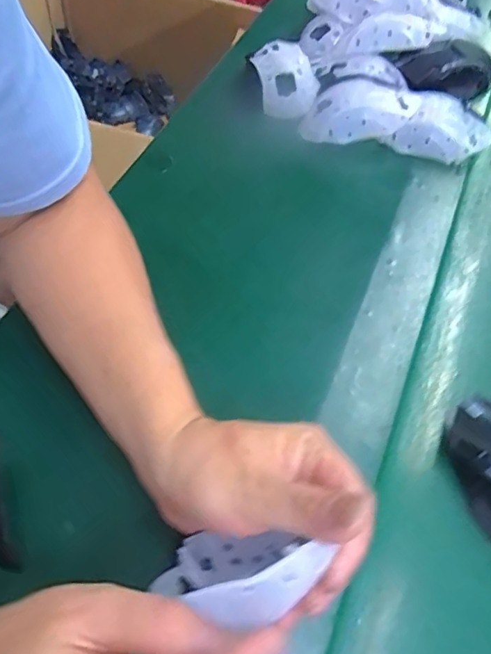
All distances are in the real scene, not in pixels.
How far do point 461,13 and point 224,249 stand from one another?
45.7cm

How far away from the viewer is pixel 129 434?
1.007ft

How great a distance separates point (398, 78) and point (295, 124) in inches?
4.94

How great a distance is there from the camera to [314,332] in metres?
0.427

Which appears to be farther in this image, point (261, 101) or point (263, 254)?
point (261, 101)

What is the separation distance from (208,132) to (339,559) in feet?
1.403

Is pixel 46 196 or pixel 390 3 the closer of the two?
pixel 46 196

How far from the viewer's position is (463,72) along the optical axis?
1.876 feet

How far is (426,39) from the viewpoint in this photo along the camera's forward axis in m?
0.547

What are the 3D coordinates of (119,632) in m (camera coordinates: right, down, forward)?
(-0.054, 0.129, 0.221)

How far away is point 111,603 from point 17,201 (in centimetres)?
24.9

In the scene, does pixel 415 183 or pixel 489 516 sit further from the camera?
pixel 415 183

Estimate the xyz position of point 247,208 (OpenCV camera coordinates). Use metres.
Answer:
(0.001, -0.112, 0.497)

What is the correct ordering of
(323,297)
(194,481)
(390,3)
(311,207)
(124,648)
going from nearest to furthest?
(124,648) → (194,481) → (323,297) → (311,207) → (390,3)

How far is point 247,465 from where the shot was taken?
0.259m

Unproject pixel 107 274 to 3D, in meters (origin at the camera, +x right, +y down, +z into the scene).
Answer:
(-0.094, -0.035, 0.354)

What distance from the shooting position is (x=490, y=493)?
34.8cm

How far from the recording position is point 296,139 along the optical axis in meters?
0.534

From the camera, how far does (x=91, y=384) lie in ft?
1.079

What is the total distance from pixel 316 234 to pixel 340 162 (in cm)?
9.8

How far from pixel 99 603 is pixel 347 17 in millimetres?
622

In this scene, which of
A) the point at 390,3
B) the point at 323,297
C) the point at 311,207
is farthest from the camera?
the point at 390,3

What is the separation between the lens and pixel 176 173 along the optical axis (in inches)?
19.74
